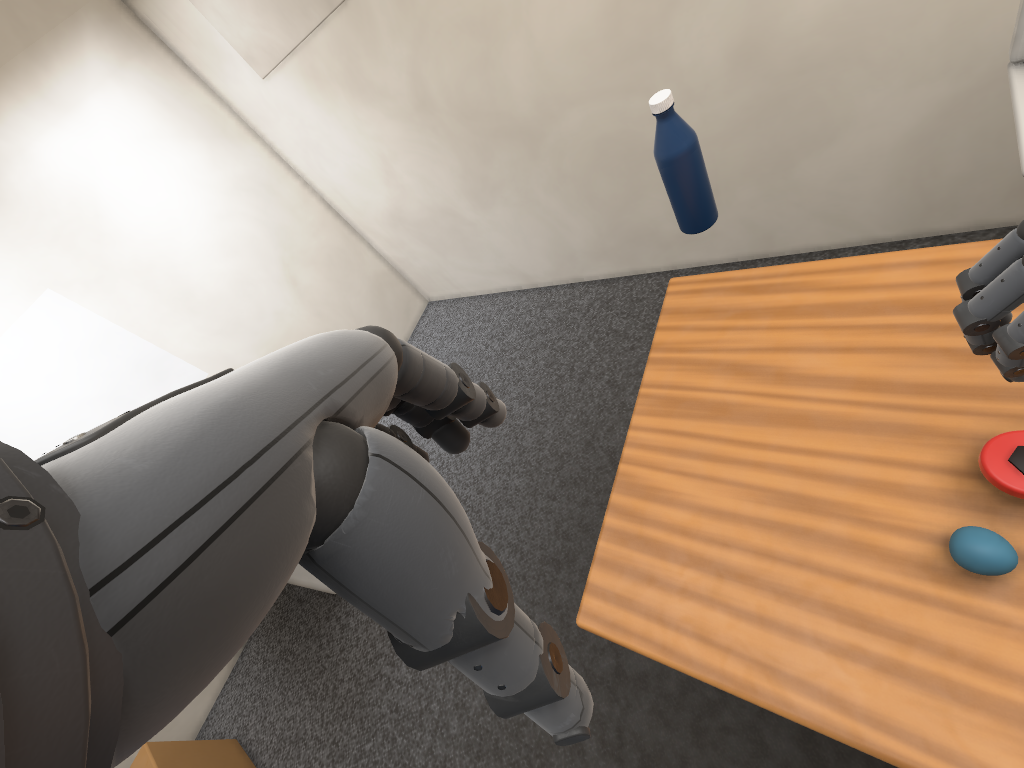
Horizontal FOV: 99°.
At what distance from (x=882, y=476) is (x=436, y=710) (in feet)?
4.720

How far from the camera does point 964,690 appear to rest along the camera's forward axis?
377 millimetres

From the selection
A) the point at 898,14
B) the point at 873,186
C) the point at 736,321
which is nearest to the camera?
the point at 736,321

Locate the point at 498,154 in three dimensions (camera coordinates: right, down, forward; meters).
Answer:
(-0.050, -0.847, 1.622)

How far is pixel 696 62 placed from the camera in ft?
3.773

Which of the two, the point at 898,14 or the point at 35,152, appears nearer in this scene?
the point at 898,14

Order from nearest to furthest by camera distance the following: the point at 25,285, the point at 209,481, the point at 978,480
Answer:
the point at 209,481, the point at 978,480, the point at 25,285

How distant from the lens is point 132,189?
1660 millimetres

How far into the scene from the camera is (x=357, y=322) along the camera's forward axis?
2403mm

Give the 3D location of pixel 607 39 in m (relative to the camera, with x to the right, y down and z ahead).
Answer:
(0.255, -0.922, 1.176)

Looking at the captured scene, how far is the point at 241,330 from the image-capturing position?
1962mm

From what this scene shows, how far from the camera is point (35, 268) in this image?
1474 millimetres

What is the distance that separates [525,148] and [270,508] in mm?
1723

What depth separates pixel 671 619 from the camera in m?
0.520

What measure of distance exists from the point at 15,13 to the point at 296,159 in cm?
88.1

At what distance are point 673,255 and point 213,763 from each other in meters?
2.520

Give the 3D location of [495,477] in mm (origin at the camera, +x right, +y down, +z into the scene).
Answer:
(-65, 371, 1744)

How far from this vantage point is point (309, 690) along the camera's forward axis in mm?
1686

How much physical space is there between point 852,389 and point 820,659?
311 millimetres

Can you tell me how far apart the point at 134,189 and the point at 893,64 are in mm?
2400

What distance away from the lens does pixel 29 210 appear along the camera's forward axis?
1.460m

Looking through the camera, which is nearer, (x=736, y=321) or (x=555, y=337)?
(x=736, y=321)
